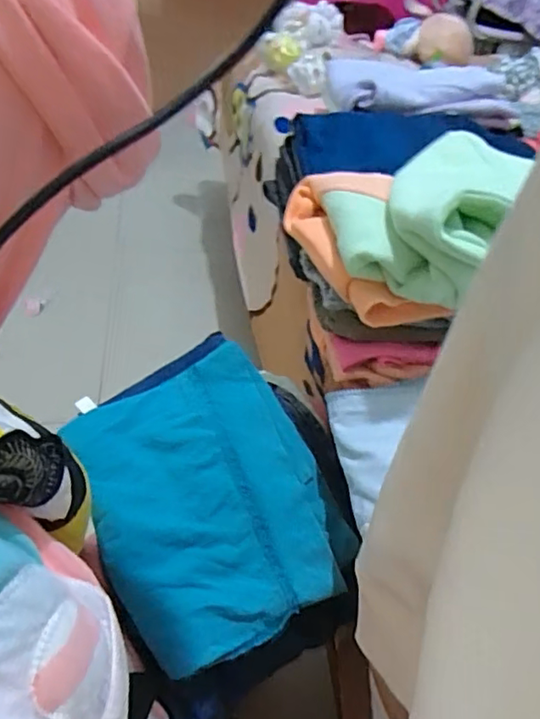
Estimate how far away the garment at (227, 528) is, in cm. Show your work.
Opposite edges: (130, 386), (277, 633)
Physical size ≈ 25.9 cm
Size in the image = √((277 − 130)² + (633 − 386)²) = 287 px
Focal length ≈ 580 px
Depth = focal length × physical size ÷ size in the image = 580 × 25.9 ÷ 287 = 52.3 cm
